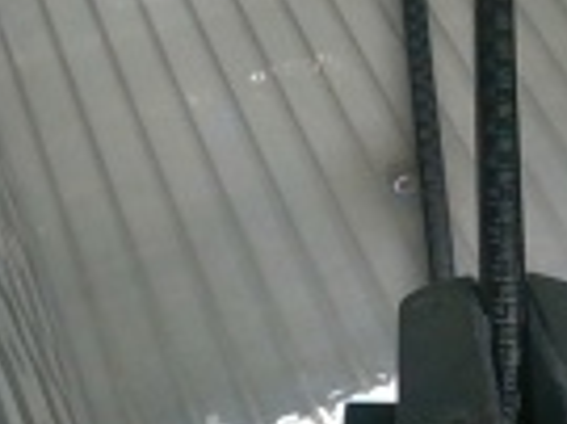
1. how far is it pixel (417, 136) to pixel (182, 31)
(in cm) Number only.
6.0
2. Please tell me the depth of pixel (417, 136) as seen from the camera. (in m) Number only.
0.199
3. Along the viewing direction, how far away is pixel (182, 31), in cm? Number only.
21.8
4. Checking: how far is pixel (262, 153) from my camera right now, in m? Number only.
0.200
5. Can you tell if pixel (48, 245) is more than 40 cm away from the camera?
nope
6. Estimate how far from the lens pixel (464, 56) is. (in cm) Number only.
21.0
